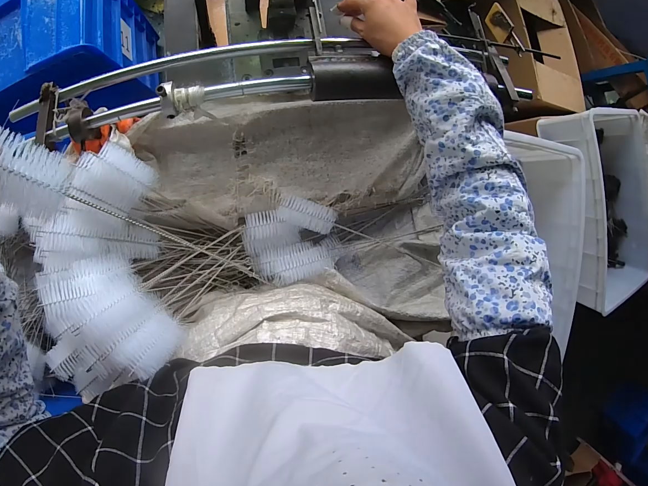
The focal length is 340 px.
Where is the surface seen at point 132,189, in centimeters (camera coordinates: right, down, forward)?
(-19.3, -5.8, 30.4)

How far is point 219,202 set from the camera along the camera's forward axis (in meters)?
0.43

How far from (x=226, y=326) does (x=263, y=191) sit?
0.581ft

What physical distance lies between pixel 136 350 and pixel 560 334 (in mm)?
985

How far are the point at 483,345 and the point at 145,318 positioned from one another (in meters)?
0.31

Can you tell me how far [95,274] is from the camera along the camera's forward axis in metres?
0.30

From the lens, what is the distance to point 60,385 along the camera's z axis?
0.57 m

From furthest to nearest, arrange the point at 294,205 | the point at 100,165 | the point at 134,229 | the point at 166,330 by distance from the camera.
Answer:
the point at 294,205, the point at 134,229, the point at 166,330, the point at 100,165

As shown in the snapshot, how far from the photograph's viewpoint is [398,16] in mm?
288

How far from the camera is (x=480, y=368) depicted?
0.21 metres

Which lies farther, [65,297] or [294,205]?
[294,205]

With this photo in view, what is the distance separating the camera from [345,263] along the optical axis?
0.49 meters

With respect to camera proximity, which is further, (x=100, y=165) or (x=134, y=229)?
(x=134, y=229)

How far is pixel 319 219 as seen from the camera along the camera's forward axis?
0.43m

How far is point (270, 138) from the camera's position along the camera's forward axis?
1.387ft

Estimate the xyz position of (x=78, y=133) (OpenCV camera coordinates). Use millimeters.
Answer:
(-247, -121, 270)

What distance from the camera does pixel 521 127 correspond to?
0.88 m

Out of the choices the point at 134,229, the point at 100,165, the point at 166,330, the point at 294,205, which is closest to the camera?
the point at 100,165

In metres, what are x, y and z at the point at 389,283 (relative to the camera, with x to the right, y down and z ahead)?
(0.093, 0.056, 0.470)

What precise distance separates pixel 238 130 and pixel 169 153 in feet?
0.32

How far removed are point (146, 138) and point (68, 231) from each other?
16.1cm

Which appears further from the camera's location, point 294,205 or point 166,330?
point 294,205

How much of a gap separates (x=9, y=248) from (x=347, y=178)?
67.1 centimetres
